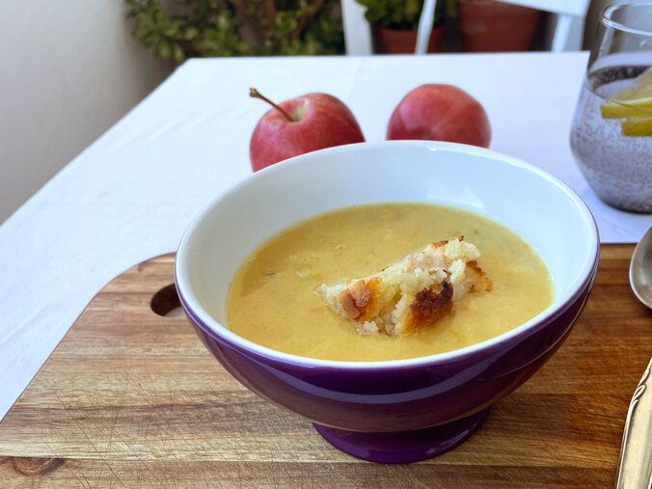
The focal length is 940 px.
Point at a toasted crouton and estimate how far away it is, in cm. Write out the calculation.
Pixel: (409, 288)
Edges: (338, 313), (478, 267)
Size in the image = sqrt((478 - 338)**2 + (313 - 267)**2) = 147 px
Actual size ~ 5.3 cm
Distance from the camera = focal length * actual size / size in the image = 940 * 5.3 / 147 = 33.9 cm
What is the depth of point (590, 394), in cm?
35.4
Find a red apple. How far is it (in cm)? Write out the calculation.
Pixel: (301, 128)
Edges: (249, 141), (353, 115)
Size in the image = sqrt((353 - 249)**2 + (141 - 115)**2) = 107 px
Actual size ~ 5.6 cm
Distance from the camera = focal length * actual size / size in the image = 940 * 5.6 / 107 = 49.2 cm
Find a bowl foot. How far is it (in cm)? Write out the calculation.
Pixel: (403, 441)
Edges: (330, 443), (475, 431)
Size in the image = sqrt((475 - 330)**2 + (443 - 431)**2) = 145 px
Actual size ~ 5.1 cm
Distance from the camera = focal length * actual size / size in the image = 940 * 5.1 / 145 = 33.1 cm
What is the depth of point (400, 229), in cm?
39.1
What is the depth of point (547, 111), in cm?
58.6
